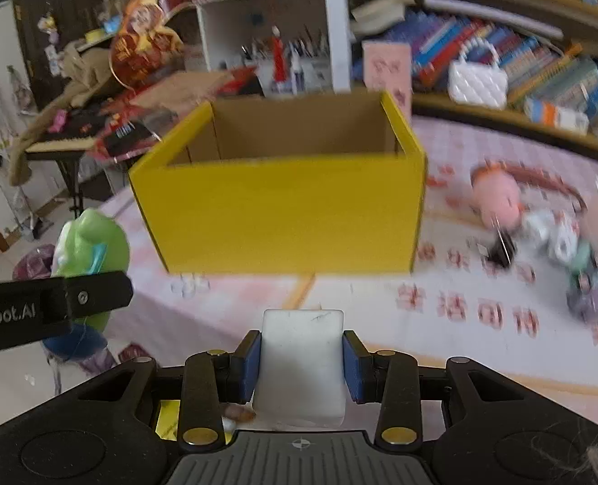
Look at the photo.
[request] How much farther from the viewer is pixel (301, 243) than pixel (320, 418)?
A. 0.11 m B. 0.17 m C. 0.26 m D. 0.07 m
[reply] B. 0.17 m
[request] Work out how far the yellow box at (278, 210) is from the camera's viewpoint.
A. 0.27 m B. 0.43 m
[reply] A. 0.27 m
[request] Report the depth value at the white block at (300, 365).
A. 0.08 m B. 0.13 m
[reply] B. 0.13 m
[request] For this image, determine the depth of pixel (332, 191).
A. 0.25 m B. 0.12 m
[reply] A. 0.25 m
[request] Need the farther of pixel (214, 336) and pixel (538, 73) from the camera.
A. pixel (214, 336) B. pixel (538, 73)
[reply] B. pixel (538, 73)
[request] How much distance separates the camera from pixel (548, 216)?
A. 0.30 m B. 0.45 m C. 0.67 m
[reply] A. 0.30 m
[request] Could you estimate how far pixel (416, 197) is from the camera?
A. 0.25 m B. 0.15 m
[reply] A. 0.25 m
